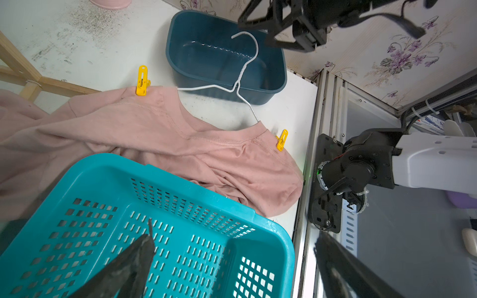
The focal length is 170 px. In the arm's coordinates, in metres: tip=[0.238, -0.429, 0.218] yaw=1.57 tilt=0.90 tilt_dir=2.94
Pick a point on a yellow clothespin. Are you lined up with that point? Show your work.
Yellow clothespin: pixel (282, 139)
Where the gripper would land, going straight down: (206, 230)
Error right in the image ≈ 0.141 m
Error up in the image ≈ 0.159 m
Image right, in the arm's axes = (cos(yaw), sin(yaw)) = (cos(1.57), sin(1.57)) = (0.001, 1.000)
Image up, in the arm's axes = (-sin(yaw), cos(yaw)) = (-1.000, 0.001)
Move = error right · image right + error up · image up = 0.141 · (0.001, 1.000) + 0.159 · (-1.000, 0.001) = (-0.159, 0.141) m
Target = tip + move = (0.238, -0.429) + (-0.159, 0.141) = (0.079, -0.288) m
Distance to move = √((-0.159)² + 0.141²) = 0.213 m
Lined up (within 0.02 m)? 0.213 ≥ 0.02, so no
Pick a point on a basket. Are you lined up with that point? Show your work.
Basket: pixel (226, 253)
Where the gripper would land, going straight down: (206, 230)
Error right in the image ≈ 0.034 m
Error up in the image ≈ -0.033 m
Image right, in the arm's axes = (cos(yaw), sin(yaw)) = (cos(1.57), sin(1.57)) = (0.001, 1.000)
Image up, in the arm's axes = (-sin(yaw), cos(yaw)) = (-1.000, 0.001)
Move = error right · image right + error up · image up = 0.034 · (0.001, 1.000) + (-0.033) · (-1.000, 0.001) = (0.033, 0.034) m
Target = tip + move = (0.238, -0.429) + (0.033, 0.034) = (0.271, -0.395) m
Distance to move = √(0.033² + 0.034²) = 0.047 m
Lined up (within 0.02 m)? 0.047 ≥ 0.02, so no
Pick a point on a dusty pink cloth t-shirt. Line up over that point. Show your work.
Dusty pink cloth t-shirt: pixel (144, 128)
Where the gripper would land, going straight down: (206, 230)
Error right in the image ≈ -0.096 m
Error up in the image ≈ 0.118 m
Image right, in the arm's axes = (cos(yaw), sin(yaw)) = (cos(1.57), sin(1.57)) = (0.001, 1.000)
Image up, in the arm's axes = (-sin(yaw), cos(yaw)) = (-1.000, 0.001)
Move = error right · image right + error up · image up = -0.096 · (0.001, 1.000) + 0.118 · (-1.000, 0.001) = (-0.118, -0.096) m
Target = tip + move = (0.238, -0.429) + (-0.118, -0.096) = (0.120, -0.525) m
Distance to move = √((-0.118)² + (-0.096)²) = 0.152 m
Lined up already (within 0.02 m)? 0.152 ≥ 0.02, so no
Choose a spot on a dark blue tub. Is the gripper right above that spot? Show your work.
Dark blue tub: pixel (207, 57)
Where the gripper would land, going straight down: (206, 230)
Error right in the image ≈ -0.021 m
Error up in the image ≈ 0.349 m
Image right, in the arm's axes = (cos(yaw), sin(yaw)) = (cos(1.57), sin(1.57)) = (0.001, 1.000)
Image up, in the arm's axes = (-sin(yaw), cos(yaw)) = (-1.000, 0.001)
Move = error right · image right + error up · image up = -0.021 · (0.001, 1.000) + 0.349 · (-1.000, 0.001) = (-0.349, -0.021) m
Target = tip + move = (0.238, -0.429) + (-0.349, -0.021) = (-0.111, -0.450) m
Distance to move = √((-0.349)² + (-0.021)²) = 0.350 m
Lined up (within 0.02 m)? 0.350 ≥ 0.02, so no
